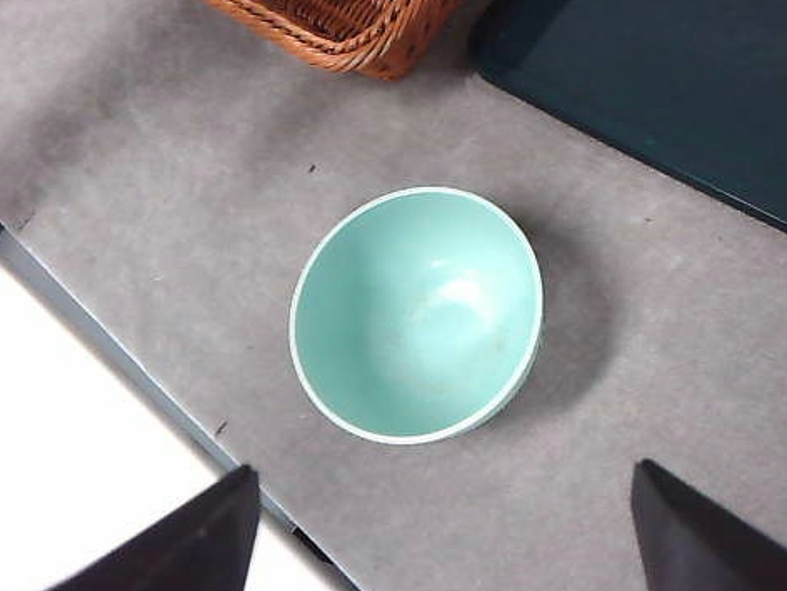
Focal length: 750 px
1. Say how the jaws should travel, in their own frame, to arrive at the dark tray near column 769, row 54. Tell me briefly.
You'd move 16.1 cm right, 5.3 cm up and 28.9 cm forward.
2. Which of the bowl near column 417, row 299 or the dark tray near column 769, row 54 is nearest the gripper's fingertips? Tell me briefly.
Looks like the bowl.
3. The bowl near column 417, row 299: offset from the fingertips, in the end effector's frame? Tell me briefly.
Shift 1.4 cm left, 6.6 cm down and 26.1 cm forward.
